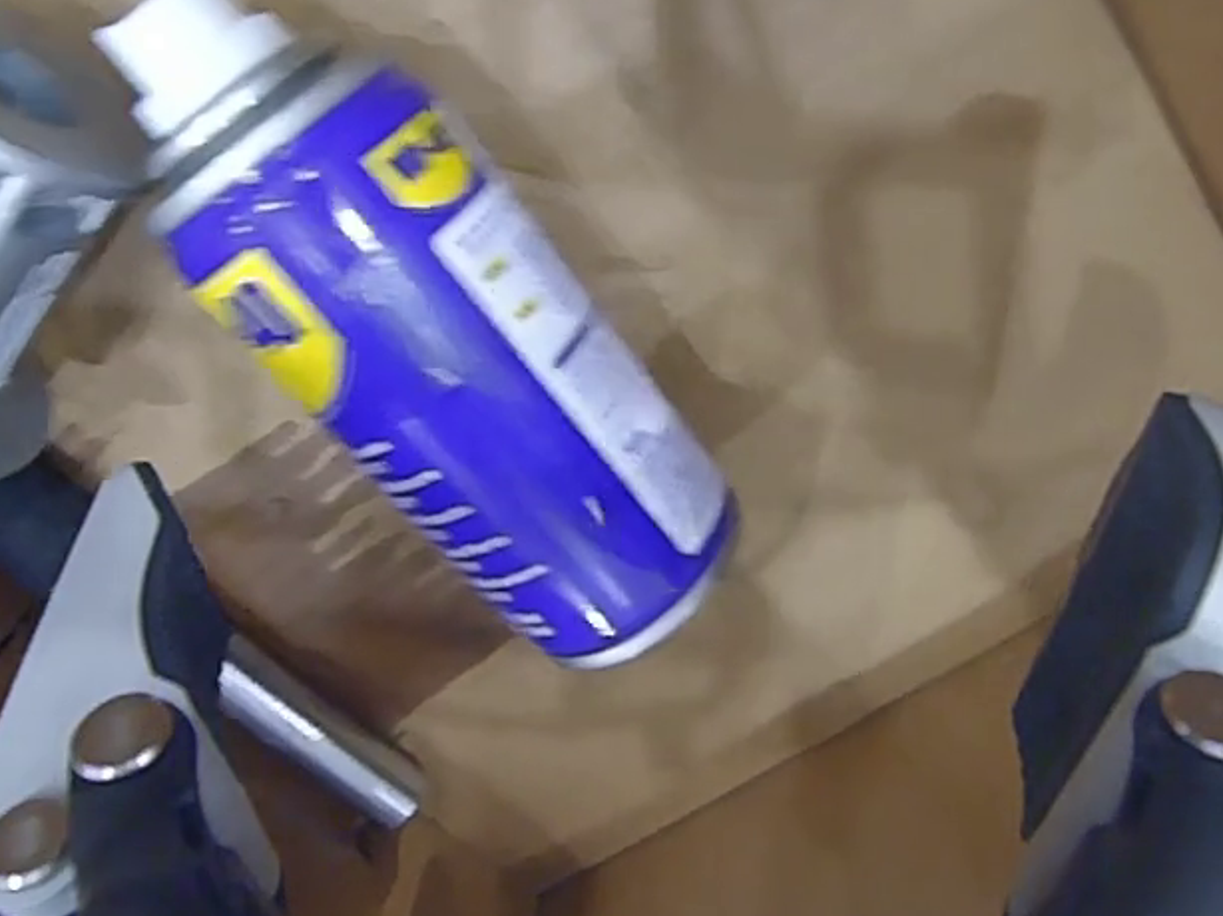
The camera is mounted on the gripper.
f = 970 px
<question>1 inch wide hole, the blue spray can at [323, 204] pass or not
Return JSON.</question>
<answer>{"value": false}</answer>
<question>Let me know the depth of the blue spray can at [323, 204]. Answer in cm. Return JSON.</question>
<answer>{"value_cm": 12.5}</answer>
